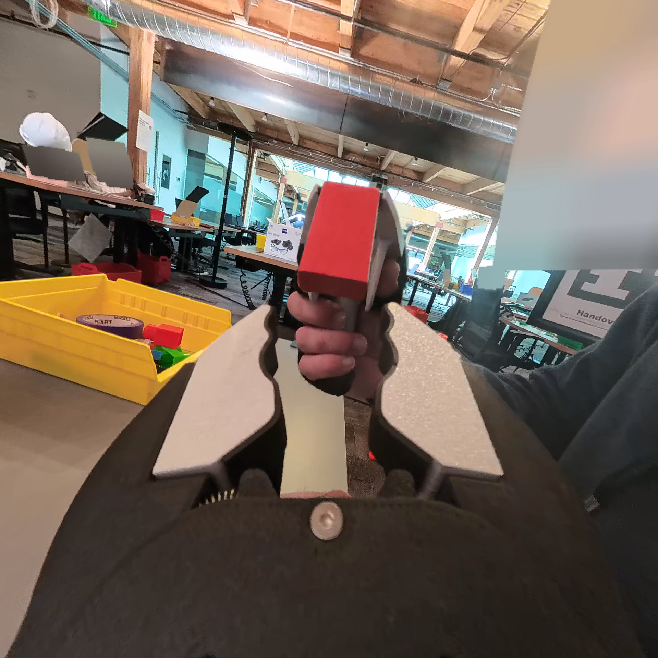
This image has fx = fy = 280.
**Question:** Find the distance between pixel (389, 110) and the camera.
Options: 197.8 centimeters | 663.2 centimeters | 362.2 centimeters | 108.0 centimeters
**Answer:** 362.2 centimeters

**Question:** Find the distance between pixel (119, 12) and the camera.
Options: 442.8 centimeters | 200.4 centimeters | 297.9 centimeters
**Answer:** 297.9 centimeters

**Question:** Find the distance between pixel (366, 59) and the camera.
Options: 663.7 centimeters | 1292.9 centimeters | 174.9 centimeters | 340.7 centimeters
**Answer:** 340.7 centimeters

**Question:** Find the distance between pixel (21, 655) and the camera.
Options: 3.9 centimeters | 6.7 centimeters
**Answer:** 3.9 centimeters

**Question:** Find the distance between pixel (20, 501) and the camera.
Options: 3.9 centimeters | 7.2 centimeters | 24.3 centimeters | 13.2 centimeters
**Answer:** 24.3 centimeters

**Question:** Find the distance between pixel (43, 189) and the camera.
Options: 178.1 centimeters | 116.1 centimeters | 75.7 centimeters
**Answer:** 178.1 centimeters

